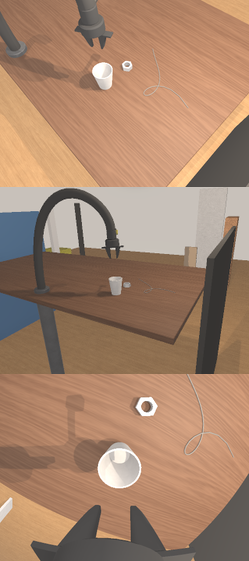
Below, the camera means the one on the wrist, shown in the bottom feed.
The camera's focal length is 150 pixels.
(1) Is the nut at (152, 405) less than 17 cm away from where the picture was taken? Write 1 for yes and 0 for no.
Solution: 0
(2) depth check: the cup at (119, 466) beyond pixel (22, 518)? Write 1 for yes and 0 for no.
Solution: 0
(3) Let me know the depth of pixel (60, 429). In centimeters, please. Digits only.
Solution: 30.6
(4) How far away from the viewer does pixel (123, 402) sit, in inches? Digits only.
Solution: 11.4
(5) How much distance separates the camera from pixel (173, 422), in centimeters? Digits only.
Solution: 30.8
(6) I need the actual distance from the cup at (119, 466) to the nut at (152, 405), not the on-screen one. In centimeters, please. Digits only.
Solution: 15.3
